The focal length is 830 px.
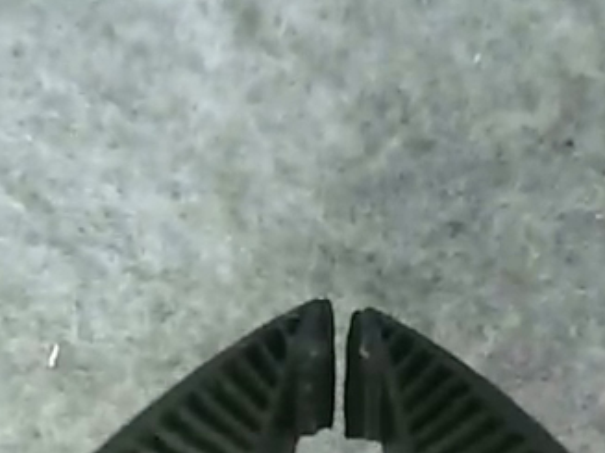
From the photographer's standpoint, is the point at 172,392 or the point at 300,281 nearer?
the point at 172,392

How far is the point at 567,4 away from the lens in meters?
0.116

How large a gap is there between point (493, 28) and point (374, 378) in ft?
0.174

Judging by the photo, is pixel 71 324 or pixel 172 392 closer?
pixel 172 392

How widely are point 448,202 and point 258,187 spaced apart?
0.029 m

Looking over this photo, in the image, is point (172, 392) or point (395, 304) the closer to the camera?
point (172, 392)

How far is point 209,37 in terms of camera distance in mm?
124

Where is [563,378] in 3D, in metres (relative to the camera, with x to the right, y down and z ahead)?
(0.042, 0.025, 0.132)

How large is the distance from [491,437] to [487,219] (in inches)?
1.51

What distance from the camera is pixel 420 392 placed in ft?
0.355

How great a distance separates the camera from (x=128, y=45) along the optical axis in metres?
0.126

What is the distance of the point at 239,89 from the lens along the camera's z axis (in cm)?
12.5

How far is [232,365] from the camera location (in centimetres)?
11.2

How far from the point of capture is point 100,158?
0.131 meters

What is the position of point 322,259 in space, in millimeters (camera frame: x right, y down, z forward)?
(3, 5, 131)

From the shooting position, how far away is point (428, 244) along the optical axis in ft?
0.421

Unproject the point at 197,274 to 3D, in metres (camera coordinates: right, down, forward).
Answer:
(-0.016, 0.007, 0.134)

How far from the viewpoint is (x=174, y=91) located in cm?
12.7

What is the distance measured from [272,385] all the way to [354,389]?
0.050ft
